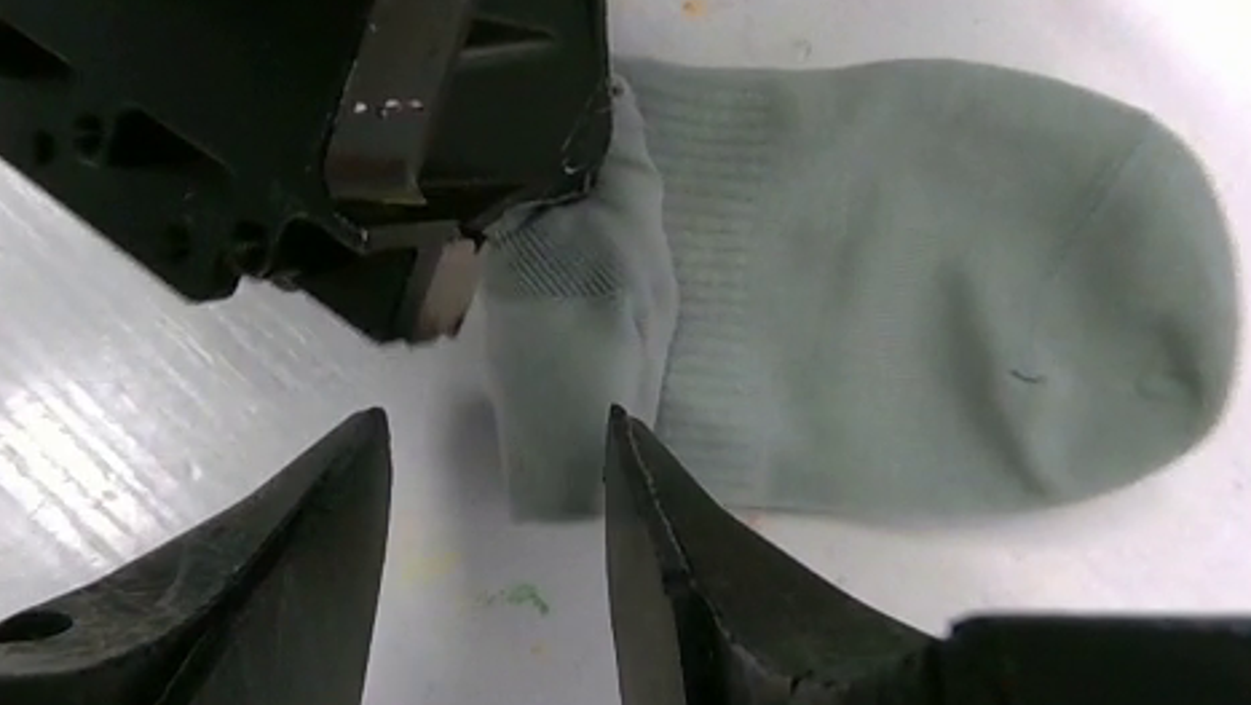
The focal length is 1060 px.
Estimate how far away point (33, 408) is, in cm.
17.6
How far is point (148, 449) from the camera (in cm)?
17.7
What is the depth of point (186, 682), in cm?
6.6
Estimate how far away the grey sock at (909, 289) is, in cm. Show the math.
Actual size ~ 9.1 cm
Endpoints: (679, 289), (1233, 289)
Size in the image = 1233 - 679 = 554 px
Distance = focal length * actual size / size in the image = 1060 * 9.1 / 554 = 17.4 cm
